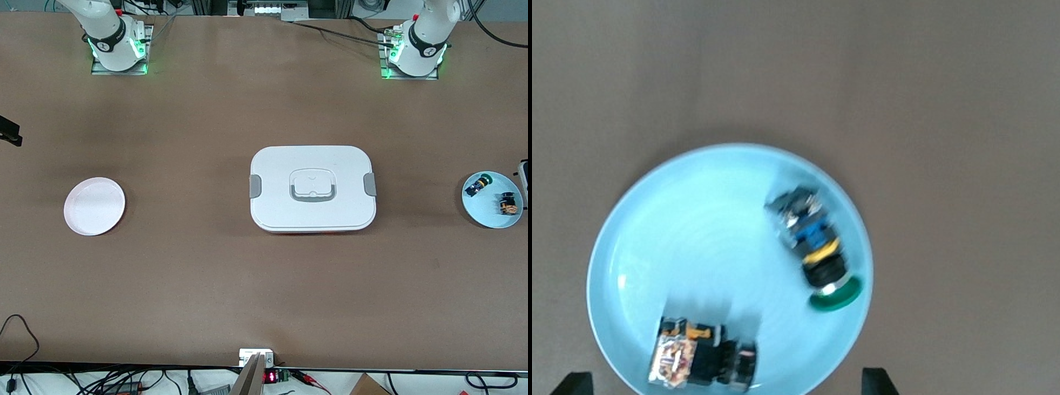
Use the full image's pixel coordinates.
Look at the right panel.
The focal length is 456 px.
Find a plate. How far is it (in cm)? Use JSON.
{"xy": [685, 240], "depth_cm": 29.9}
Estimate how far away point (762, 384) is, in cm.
32.4
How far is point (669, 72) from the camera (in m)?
0.281
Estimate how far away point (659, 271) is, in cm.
29.9
